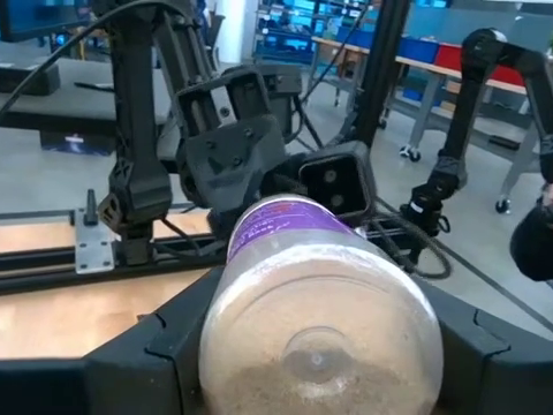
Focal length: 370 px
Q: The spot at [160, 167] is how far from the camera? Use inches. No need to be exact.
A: 20
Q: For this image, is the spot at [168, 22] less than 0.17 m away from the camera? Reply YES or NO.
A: NO
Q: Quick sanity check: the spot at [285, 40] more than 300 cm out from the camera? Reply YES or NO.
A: YES
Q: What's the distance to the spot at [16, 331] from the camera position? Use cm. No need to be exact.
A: 43
